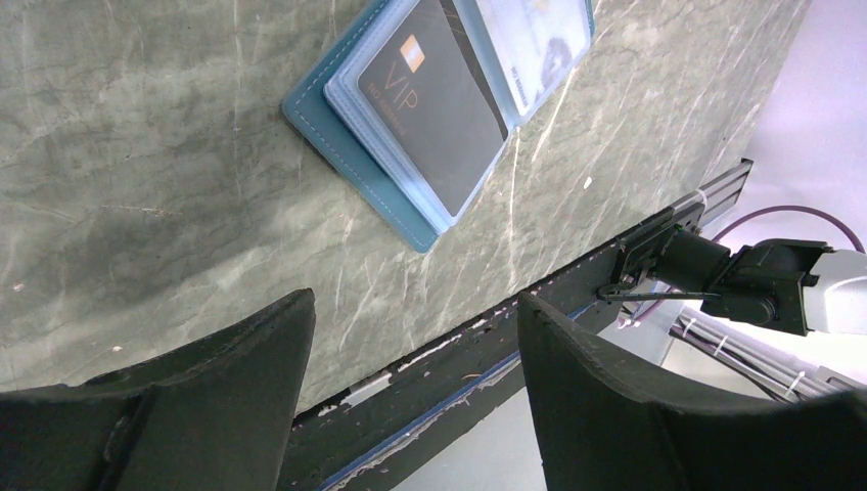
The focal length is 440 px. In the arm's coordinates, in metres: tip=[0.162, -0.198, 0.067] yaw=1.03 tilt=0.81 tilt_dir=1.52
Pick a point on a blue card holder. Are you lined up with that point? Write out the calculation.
Blue card holder: at (317, 122)
Spot straight below the gripper: (323, 236)
Offset right in the image: about -0.004 m
Offset up in the image: about 0.051 m
Image right, in the arm's axes = (cos(yaw), sin(yaw)) = (cos(1.03), sin(1.03)) = (0.515, 0.857)
Image up, in the arm's axes = (-sin(yaw), cos(yaw)) = (-0.857, 0.515)
Move = offset right * image right + offset up * image up = -0.004 * (0.515, 0.857) + 0.051 * (-0.857, 0.515) = (-0.046, 0.023) m
Goal = tip + move = (0.162, -0.198) + (-0.046, 0.023) = (0.116, -0.175) m
Distance to move = sqrt((-0.046)^2 + 0.023^2) = 0.051 m
Lined up (within 0.02 m)? 0.051 >= 0.02, so no
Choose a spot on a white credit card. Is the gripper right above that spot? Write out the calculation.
White credit card: at (537, 31)
Spot straight below the gripper: (323, 236)
Offset right in the image: about 0.108 m
Offset up in the image: about 0.075 m
Image right, in the arm's axes = (cos(yaw), sin(yaw)) = (cos(1.03), sin(1.03)) = (0.515, 0.857)
Image up, in the arm's axes = (-sin(yaw), cos(yaw)) = (-0.857, 0.515)
Move = offset right * image right + offset up * image up = 0.108 * (0.515, 0.857) + 0.075 * (-0.857, 0.515) = (-0.009, 0.131) m
Goal = tip + move = (0.162, -0.198) + (-0.009, 0.131) = (0.153, -0.067) m
Distance to move = sqrt((-0.009)^2 + 0.131^2) = 0.131 m
Lined up (within 0.02 m)? 0.131 >= 0.02, so no
